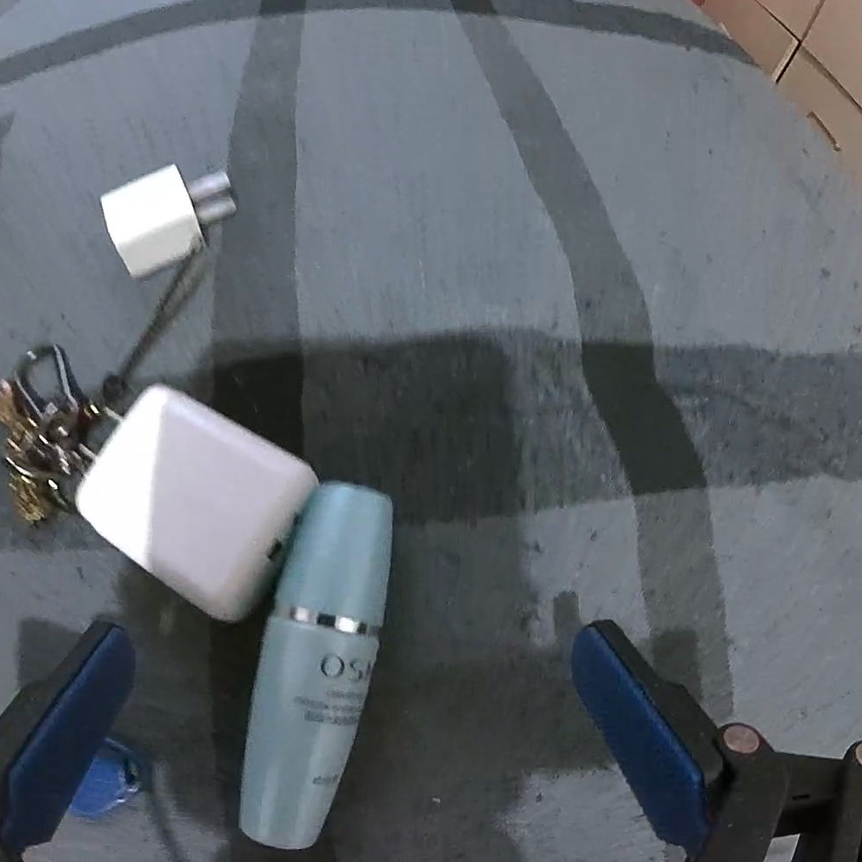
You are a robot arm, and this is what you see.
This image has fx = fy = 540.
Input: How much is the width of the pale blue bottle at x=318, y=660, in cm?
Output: 2.5 cm
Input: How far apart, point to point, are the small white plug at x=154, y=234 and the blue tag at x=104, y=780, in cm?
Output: 16.1 cm
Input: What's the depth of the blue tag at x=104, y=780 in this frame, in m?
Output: 0.109 m
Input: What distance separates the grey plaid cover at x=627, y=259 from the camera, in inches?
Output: 6.4 in
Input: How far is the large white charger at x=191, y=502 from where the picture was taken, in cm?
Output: 11.9 cm
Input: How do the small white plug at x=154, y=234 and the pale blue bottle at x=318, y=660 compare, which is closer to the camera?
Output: the pale blue bottle
